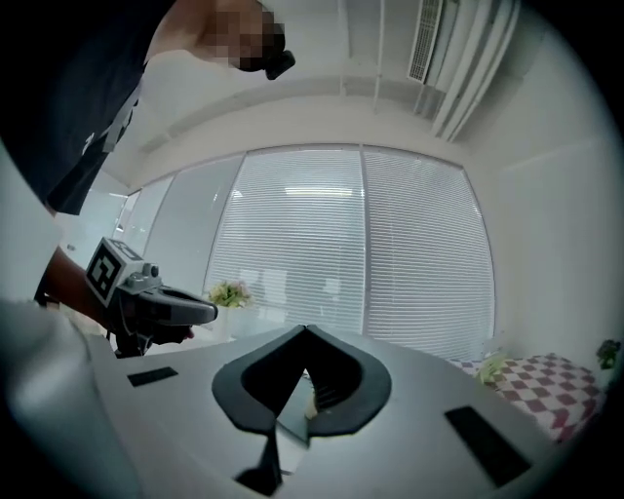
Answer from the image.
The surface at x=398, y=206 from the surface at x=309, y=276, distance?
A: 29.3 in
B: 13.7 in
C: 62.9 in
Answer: A
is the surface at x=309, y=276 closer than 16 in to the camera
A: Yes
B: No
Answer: B
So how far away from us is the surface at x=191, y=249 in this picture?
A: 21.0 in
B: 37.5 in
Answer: B
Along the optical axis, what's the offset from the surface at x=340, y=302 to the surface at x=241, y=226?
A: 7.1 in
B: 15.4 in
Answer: A
